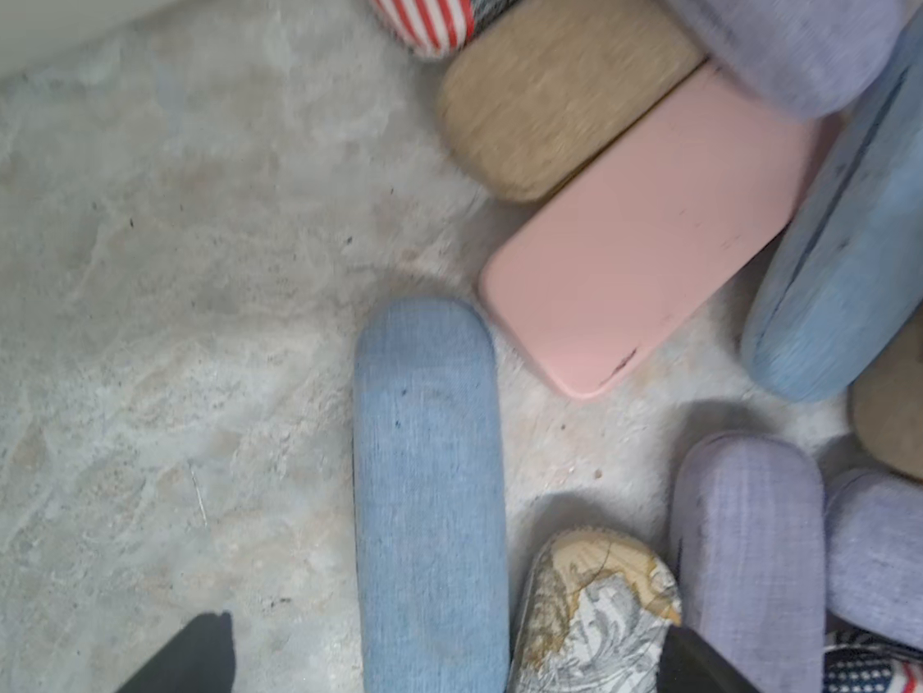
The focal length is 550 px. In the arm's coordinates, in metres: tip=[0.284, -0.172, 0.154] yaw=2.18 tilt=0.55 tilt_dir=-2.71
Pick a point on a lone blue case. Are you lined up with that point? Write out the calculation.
Lone blue case: pixel (427, 484)
Spot straight below the gripper: (418, 485)
Offset right in the picture: about 0.004 m
Offset up in the picture: about 0.001 m
Picture right, in the arm's axes = (cos(yaw), sin(yaw)) = (cos(2.18), sin(2.18)) = (-0.572, 0.820)
Picture up, in the arm's axes = (-sin(yaw), cos(yaw)) = (-0.820, -0.572)
Move = offset right * picture right + offset up * picture up = 0.004 * (-0.572, 0.820) + 0.001 * (-0.820, -0.572) = (-0.003, 0.003) m
New position = tip + move = (0.284, -0.172) + (-0.003, 0.003) = (0.281, -0.169) m
Distance to move = sqrt((-0.003)^2 + 0.003^2) = 0.004 m
Lined up (within 0.02 m)? 0.004 < 0.02, so yes
